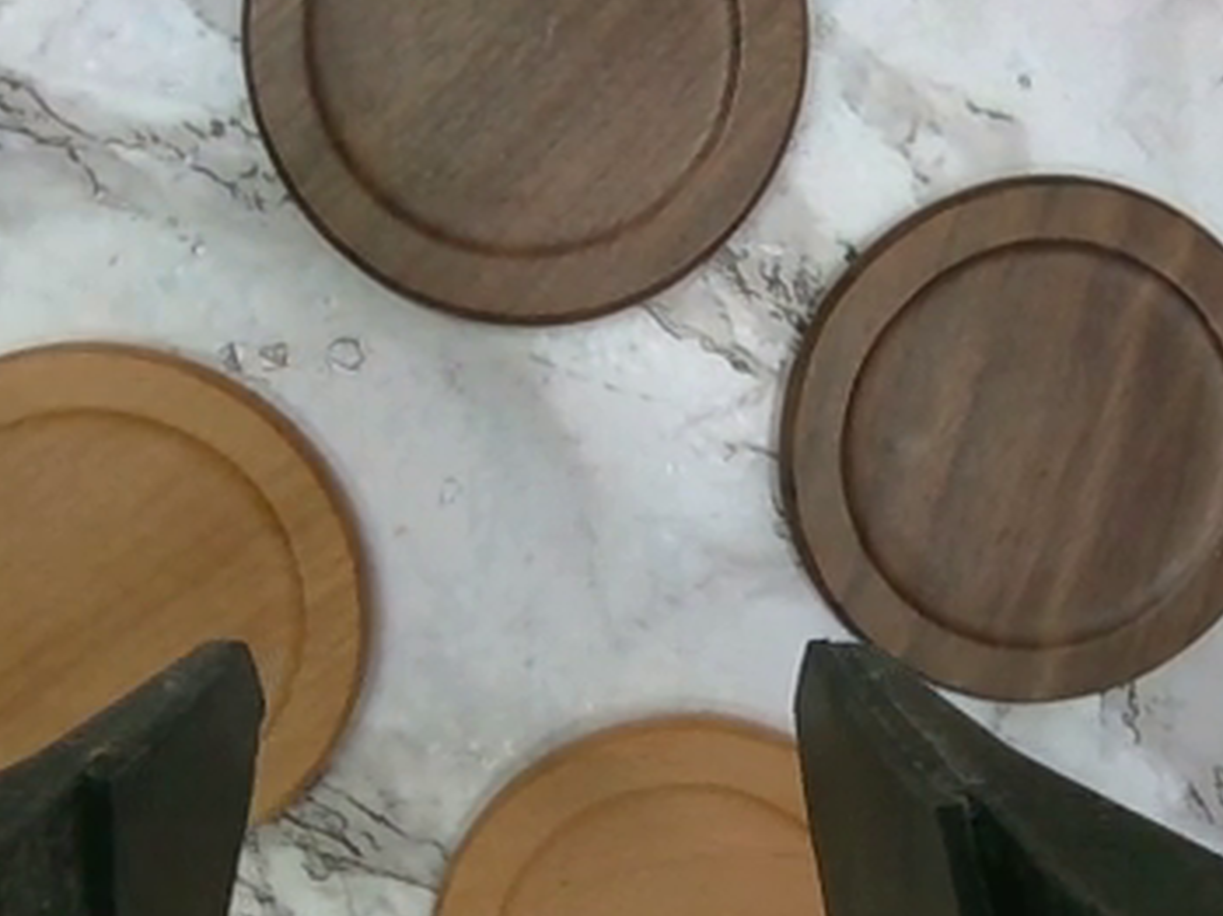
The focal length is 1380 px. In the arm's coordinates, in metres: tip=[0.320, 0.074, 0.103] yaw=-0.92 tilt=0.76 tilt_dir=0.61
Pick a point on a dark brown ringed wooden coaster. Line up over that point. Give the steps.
Dark brown ringed wooden coaster: pixel (1039, 445)
Where the gripper would land: (517, 539)
Gap right in the image: about 0.088 m
Gap up in the image: about 0.016 m
Image right, in the arm's axes = (cos(yaw), sin(yaw)) = (cos(-0.92), sin(-0.92)) = (0.606, -0.796)
Image up, in the arm's axes = (-sin(yaw), cos(yaw)) = (0.796, 0.606)
Move = gap right * image right + gap up * image up = 0.088 * (0.606, -0.796) + 0.016 * (0.796, 0.606) = (0.066, -0.060) m
Goal = tip + move = (0.320, 0.074) + (0.066, -0.060) = (0.386, 0.014) m
Distance to move = sqrt(0.066^2 + (-0.060)^2) = 0.089 m
Already lined up (within 0.02 m)? 0.089 >= 0.02, so no
